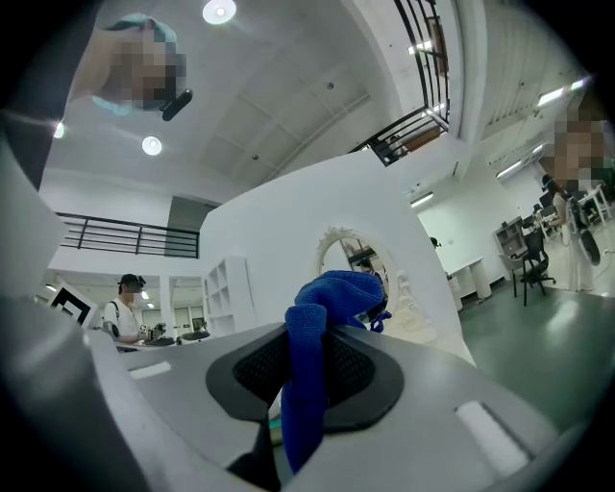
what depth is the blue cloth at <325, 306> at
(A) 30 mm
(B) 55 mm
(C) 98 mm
C
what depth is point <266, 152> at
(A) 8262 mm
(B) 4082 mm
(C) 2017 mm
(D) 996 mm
B
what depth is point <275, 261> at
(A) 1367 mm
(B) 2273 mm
A
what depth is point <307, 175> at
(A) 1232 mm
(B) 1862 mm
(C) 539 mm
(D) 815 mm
A
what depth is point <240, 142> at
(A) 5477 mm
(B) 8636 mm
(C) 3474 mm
C
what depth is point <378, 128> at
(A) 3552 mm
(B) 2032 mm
A
